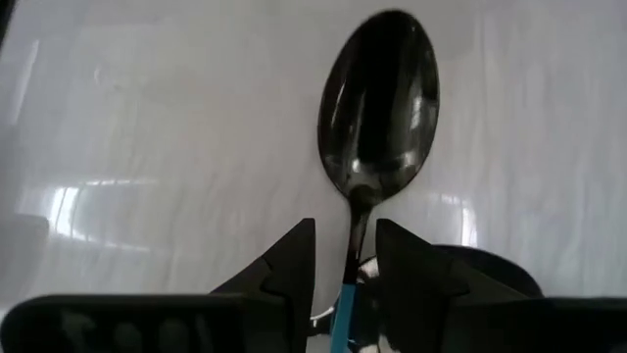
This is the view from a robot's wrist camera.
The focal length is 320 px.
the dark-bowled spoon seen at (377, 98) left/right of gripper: right
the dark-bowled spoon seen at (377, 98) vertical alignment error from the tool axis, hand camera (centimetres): up: 4
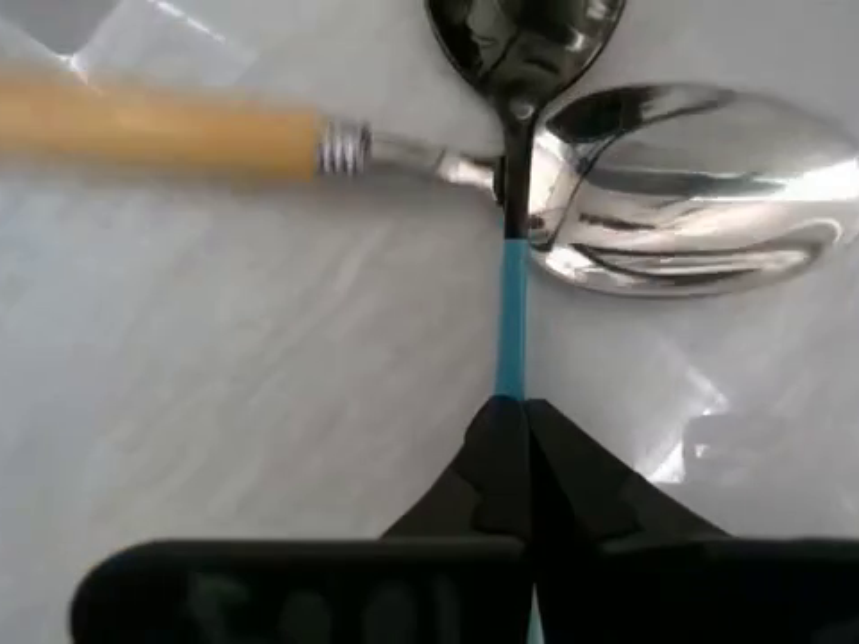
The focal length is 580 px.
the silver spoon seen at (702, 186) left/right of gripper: right
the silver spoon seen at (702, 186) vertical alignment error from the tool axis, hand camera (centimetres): up: 4
